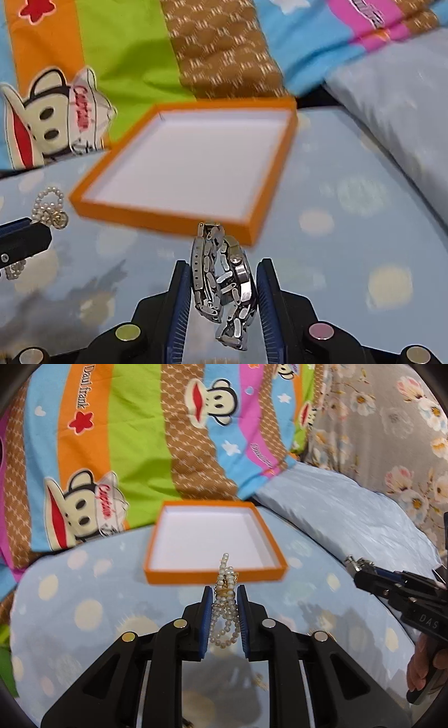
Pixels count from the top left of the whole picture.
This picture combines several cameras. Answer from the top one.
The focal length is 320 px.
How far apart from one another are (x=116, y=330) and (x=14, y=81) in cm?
54.3

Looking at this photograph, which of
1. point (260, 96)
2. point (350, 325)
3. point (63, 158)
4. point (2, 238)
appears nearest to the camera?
point (2, 238)

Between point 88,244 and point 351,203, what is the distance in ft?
0.85

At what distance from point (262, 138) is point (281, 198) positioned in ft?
0.35

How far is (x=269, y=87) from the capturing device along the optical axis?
43.1cm

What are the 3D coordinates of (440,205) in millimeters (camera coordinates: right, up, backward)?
(182, -18, -227)

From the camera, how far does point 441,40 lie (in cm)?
43.7

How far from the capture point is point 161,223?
286mm

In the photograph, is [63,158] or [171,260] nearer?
[171,260]

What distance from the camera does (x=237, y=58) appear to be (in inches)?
17.76

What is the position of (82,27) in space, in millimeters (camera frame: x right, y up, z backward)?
(-238, 263, -464)

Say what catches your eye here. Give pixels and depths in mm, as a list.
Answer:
- silver metal-link wristwatch [225,285]: 114 mm

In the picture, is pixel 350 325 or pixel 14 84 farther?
pixel 14 84

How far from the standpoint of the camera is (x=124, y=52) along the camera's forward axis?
0.47 meters

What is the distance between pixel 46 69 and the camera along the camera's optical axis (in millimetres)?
467

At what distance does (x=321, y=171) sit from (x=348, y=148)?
0.173 feet

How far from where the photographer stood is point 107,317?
235mm

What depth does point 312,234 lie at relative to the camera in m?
0.26
